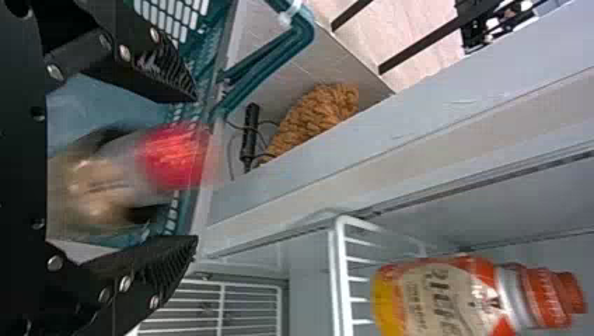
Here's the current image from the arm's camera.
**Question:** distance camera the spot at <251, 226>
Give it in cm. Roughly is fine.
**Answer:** 33 cm

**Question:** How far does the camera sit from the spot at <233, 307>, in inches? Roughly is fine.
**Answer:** 27 in

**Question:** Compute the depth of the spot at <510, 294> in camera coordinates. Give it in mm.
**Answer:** 201 mm

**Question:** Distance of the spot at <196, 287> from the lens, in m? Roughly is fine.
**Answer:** 0.63 m

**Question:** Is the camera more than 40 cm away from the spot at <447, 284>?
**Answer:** no

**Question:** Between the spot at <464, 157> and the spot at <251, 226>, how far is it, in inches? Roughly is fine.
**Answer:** 9 in

